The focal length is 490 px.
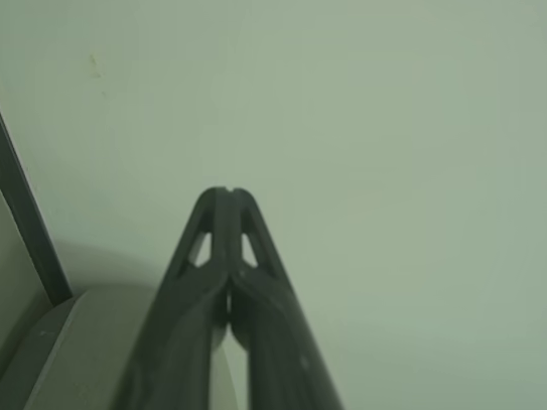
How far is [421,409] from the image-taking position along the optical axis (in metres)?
0.90

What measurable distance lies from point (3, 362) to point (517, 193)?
0.82 metres

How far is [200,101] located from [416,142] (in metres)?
0.29

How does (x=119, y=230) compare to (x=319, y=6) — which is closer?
(x=319, y=6)

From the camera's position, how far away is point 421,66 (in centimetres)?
61.2

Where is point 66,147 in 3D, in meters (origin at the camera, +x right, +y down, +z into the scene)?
(-0.299, -0.083, 0.681)

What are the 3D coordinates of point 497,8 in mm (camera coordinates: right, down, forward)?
(254, -224, 569)

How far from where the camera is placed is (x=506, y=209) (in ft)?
2.33

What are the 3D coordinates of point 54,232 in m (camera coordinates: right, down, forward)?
(-0.356, 0.045, 0.767)

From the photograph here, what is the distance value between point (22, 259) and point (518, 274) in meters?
0.80

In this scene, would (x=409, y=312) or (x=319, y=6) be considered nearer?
(x=319, y=6)

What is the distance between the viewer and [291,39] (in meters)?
0.60

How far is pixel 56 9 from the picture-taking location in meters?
0.57

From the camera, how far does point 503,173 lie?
2.235 ft

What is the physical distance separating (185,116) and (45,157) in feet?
0.74

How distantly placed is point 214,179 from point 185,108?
0.374 feet

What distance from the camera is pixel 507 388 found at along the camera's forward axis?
33.96 inches

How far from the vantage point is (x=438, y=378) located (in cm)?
86.3

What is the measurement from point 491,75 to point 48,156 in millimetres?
604

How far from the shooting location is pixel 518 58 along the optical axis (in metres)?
0.60
